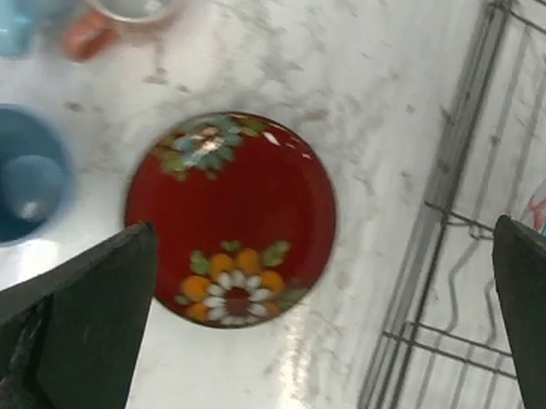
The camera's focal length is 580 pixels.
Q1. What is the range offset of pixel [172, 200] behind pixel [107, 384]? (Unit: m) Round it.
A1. Pixel [172, 200] is farther by 0.32 meters.

